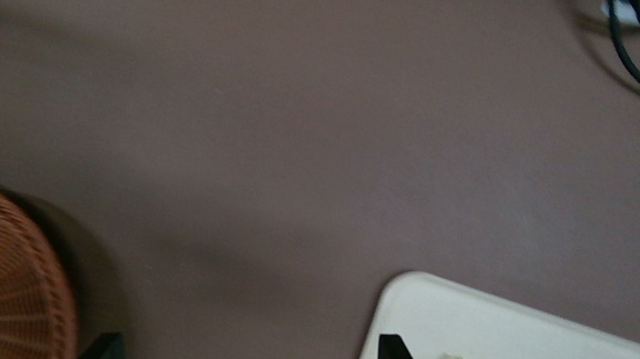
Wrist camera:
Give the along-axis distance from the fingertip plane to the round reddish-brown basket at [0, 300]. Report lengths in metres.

~0.243 m

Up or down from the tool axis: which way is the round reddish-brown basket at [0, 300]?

down

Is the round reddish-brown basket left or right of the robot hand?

left

